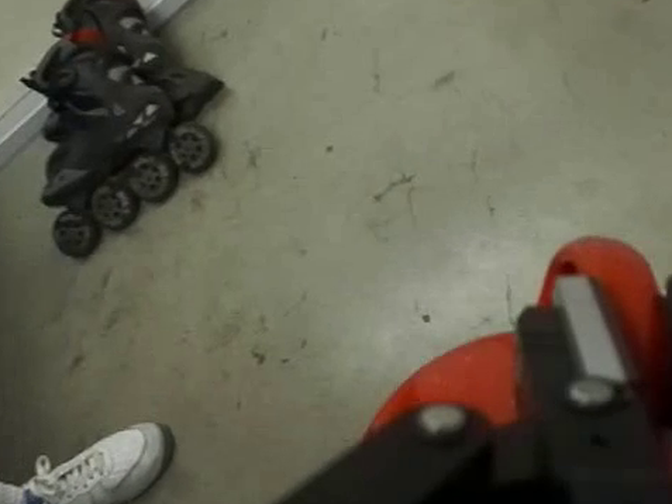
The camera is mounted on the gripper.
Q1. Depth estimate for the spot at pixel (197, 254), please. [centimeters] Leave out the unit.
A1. 181.8

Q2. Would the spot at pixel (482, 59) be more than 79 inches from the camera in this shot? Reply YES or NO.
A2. NO

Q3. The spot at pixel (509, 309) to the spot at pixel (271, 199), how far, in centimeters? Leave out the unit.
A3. 52.1

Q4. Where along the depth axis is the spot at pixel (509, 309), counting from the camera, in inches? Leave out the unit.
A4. 55.4

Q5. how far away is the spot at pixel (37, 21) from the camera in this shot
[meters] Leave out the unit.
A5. 2.371

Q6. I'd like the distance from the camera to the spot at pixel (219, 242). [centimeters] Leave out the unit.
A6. 179.4

